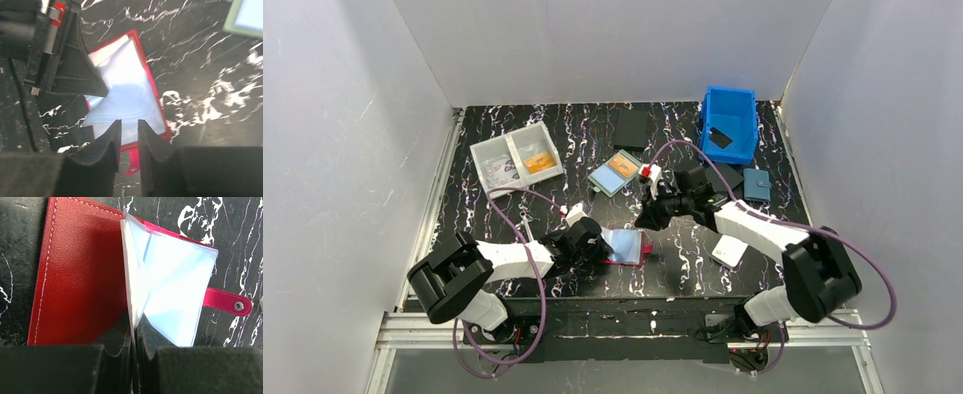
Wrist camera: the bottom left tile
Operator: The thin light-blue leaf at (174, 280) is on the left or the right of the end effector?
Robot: right
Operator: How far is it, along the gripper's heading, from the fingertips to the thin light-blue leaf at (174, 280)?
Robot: around 0.018 metres
